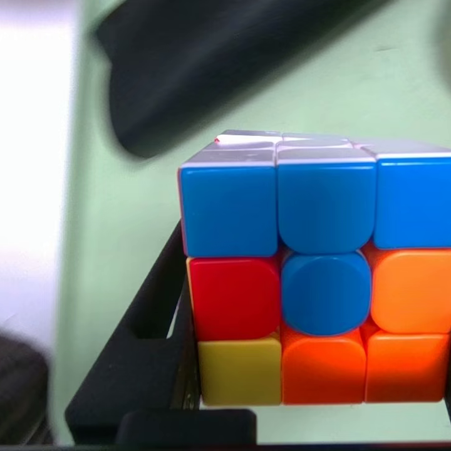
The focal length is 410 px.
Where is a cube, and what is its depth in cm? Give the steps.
Location: (324, 269)
Edge pixels: (282, 293), (369, 293)
Size in the image = 369 − 282 = 87 px
Actual size ≈ 1.9 cm
Depth = focal length × actual size ÷ size in the image = 410 × 1.9 ÷ 87 = 9.0 cm
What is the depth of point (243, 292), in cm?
9.0
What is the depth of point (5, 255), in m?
0.26
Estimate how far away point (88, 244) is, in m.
0.24
